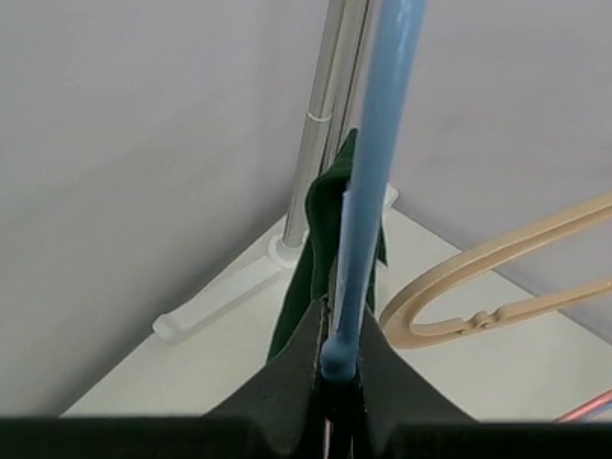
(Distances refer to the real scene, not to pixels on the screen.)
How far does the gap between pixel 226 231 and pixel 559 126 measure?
40.6 centimetres

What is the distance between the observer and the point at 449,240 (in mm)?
815

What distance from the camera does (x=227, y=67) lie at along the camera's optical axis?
558mm

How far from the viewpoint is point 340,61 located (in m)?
0.50

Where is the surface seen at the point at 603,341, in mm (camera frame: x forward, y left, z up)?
(731, -383, -144)

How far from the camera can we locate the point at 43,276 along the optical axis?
1.646 ft

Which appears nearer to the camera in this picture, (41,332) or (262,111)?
(41,332)

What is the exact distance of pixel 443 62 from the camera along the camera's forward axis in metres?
0.66

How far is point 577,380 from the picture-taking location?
692mm

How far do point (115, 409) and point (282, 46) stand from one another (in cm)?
41.3

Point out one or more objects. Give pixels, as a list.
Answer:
- shirt (323, 232)
- blue hanger (379, 102)

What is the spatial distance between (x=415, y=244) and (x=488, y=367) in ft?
0.63

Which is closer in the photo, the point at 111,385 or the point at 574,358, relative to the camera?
the point at 111,385

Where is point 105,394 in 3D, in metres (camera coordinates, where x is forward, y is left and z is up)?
(0.627, 0.209, -0.173)

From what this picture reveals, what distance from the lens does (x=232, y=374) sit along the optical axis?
0.66 metres

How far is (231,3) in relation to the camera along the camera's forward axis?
0.51 meters

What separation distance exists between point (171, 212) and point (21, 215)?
0.18m

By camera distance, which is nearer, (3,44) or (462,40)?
(3,44)
